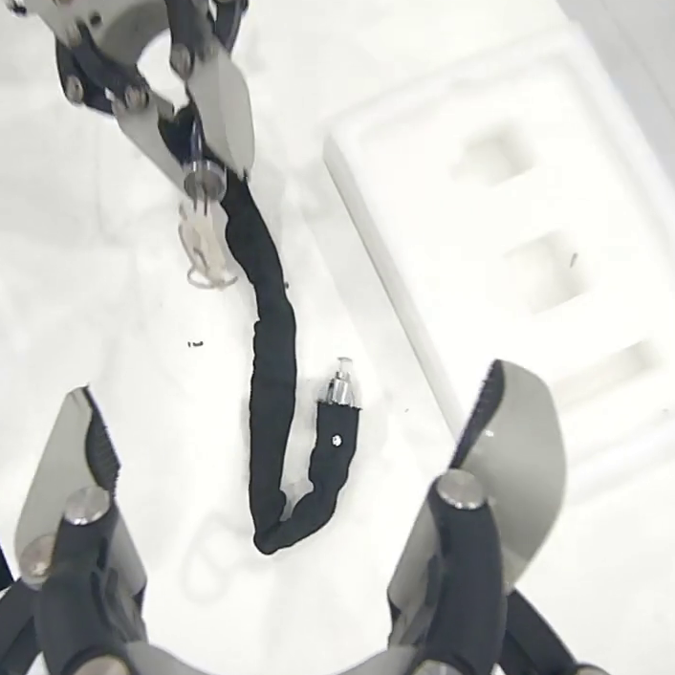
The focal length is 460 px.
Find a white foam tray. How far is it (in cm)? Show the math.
Position in the image: (651, 209)
Edges: (453, 78), (639, 467)
Span in pixels = √((639 − 453)² + (467 − 78)²) = 431 px
Physical span ≈ 31.7 cm
Depth = focal length × physical span / span in pixels = 460 × 31.7 / 431 = 33.8 cm
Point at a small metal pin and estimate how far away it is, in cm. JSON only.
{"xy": [343, 392], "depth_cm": 35.0}
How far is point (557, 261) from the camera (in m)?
0.322
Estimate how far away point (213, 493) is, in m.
0.353
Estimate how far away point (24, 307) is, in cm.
36.8
